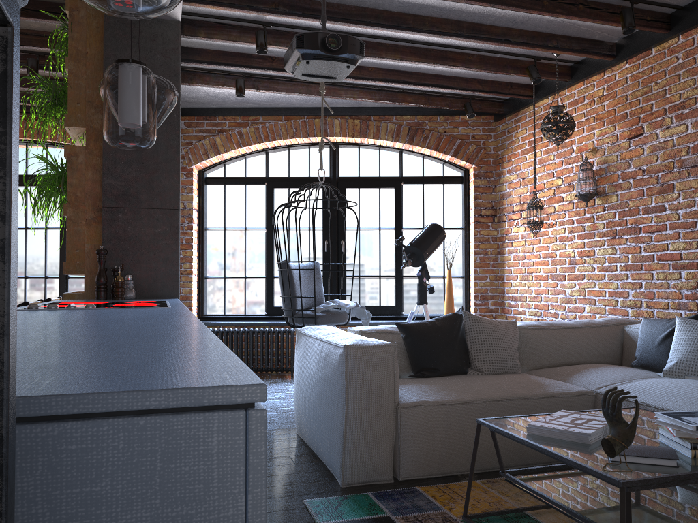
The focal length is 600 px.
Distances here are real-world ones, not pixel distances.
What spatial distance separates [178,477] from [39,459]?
0.12 metres

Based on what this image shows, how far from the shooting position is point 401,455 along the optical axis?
281cm

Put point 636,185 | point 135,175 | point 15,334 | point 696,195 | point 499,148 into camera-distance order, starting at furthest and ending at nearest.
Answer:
point 499,148
point 636,185
point 696,195
point 135,175
point 15,334

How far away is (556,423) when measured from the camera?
210 cm

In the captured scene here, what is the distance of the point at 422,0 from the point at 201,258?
365 cm

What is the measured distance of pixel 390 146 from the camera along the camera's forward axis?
6448mm

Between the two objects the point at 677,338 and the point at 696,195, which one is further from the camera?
the point at 696,195

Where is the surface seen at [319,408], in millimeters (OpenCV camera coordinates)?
(-146, 706, 2984)

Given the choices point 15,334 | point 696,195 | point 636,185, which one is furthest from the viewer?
point 636,185

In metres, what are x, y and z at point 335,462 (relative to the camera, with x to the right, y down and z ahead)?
(-0.06, 0.91, 2.81)

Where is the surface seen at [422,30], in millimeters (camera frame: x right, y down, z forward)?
(498, -1585, 4072)

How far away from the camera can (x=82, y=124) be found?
11.2 ft

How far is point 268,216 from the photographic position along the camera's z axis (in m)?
6.49

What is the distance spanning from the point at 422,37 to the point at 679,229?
2.24m

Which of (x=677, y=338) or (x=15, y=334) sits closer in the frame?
(x=15, y=334)

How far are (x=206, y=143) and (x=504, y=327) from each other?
3870 mm

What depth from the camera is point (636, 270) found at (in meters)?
4.39

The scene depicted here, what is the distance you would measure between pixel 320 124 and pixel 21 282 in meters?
38.7

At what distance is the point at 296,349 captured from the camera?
3.63m

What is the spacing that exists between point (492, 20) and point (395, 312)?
3.21 m

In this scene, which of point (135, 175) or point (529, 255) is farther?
point (529, 255)

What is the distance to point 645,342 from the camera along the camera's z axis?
11.9ft

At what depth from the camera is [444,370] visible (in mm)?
3406
